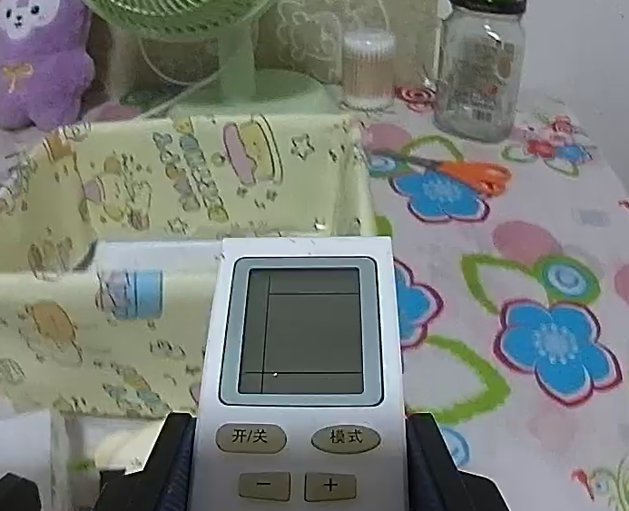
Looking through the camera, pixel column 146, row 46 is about 614 mm away.
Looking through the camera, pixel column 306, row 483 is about 101 mm away.
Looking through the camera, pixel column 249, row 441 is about 107 mm away.
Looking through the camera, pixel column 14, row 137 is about 559 mm away.
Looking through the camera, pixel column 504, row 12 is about 434 mm away.
